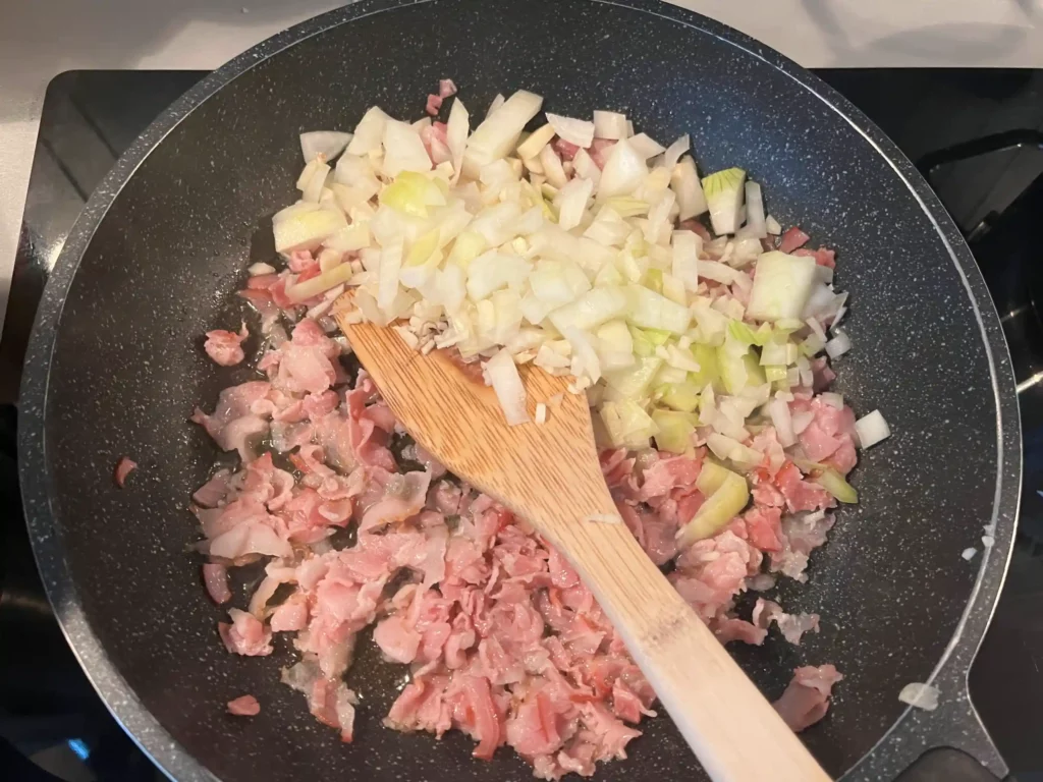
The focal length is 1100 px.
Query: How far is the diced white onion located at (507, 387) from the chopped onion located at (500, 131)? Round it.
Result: 8 cm
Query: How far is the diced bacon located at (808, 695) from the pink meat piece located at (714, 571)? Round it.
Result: 4 cm
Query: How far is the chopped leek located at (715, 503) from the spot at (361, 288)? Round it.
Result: 12 cm
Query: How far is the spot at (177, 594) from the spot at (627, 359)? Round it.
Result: 14 cm
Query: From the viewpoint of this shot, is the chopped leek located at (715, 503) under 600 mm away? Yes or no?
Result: Yes
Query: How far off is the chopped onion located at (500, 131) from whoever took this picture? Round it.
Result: 33 cm
